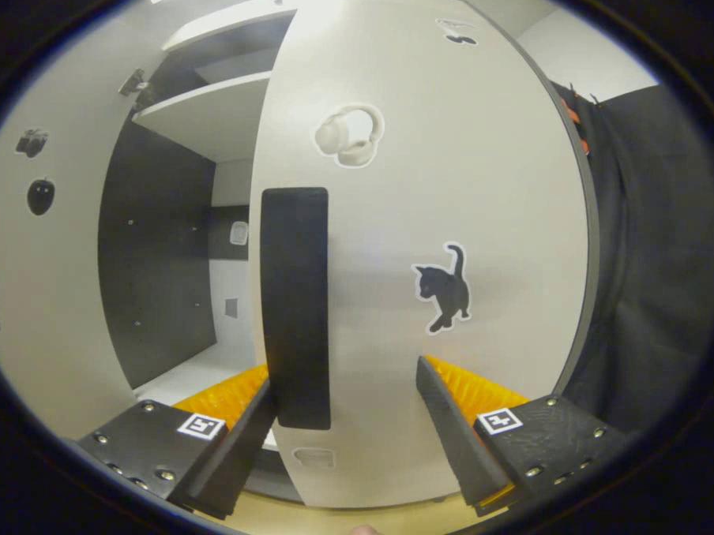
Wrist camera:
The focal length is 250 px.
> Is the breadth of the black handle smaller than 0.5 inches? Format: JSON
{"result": false}
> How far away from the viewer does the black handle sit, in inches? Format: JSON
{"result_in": 4}
